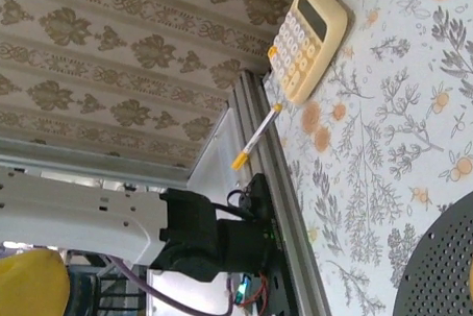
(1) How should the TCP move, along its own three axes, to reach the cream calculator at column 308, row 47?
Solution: The gripper should go 2.2 in right, 2.5 in down and 15.8 in forward.
